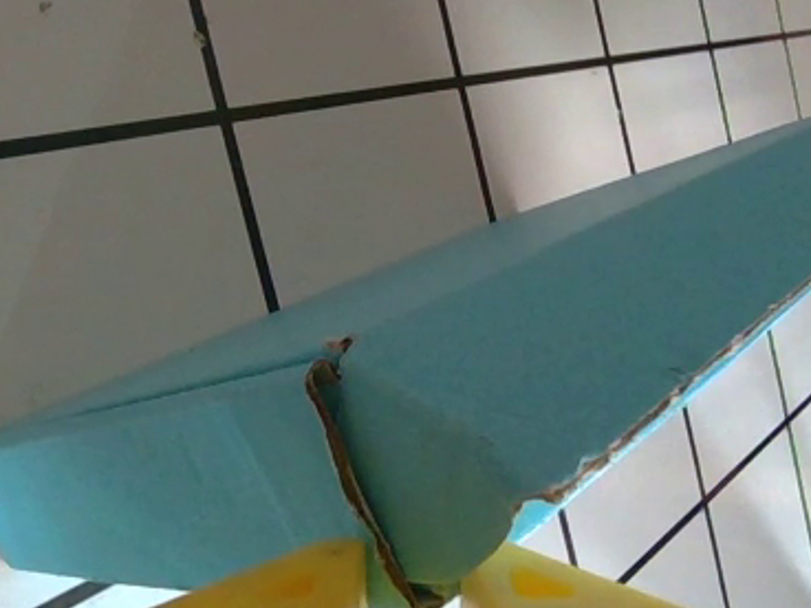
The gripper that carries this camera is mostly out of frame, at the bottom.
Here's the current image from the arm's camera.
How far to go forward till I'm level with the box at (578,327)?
roughly 1.9 cm
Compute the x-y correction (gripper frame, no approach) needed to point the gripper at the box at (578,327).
1.9 cm right, 2.1 cm up
